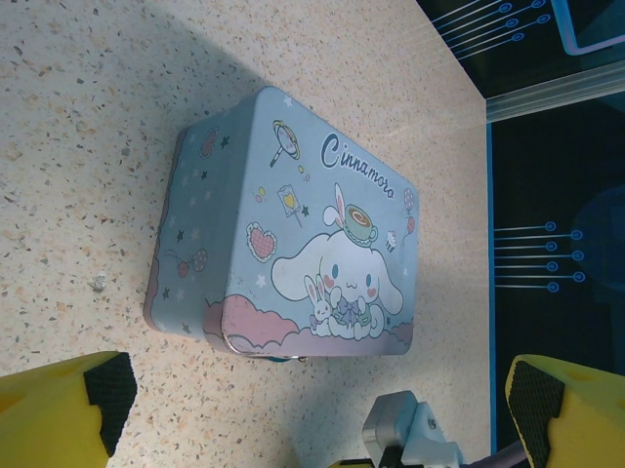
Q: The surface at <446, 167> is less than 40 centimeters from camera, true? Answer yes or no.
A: No.
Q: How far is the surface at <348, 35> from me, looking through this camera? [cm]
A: Close to 38.1 centimeters.
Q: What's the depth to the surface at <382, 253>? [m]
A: I'd say 0.254 meters.
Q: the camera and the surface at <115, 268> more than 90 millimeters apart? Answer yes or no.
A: Yes.
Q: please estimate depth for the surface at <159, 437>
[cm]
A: That's 20.7 centimeters.
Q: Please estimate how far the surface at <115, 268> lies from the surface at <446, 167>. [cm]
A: Roughly 48.6 centimeters in a straight line.
